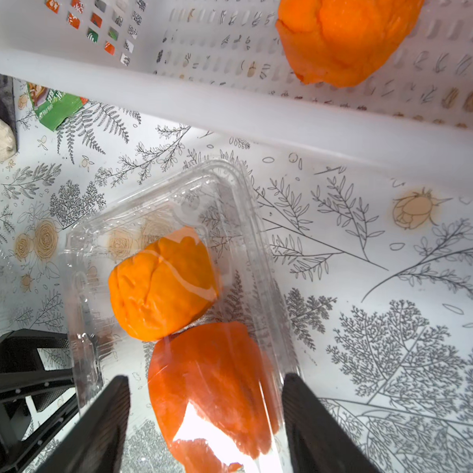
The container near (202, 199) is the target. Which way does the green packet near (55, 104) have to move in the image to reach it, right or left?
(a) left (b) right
b

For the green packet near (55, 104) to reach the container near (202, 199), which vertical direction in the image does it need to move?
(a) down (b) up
a

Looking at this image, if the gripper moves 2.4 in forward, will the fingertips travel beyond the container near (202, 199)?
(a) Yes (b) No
b

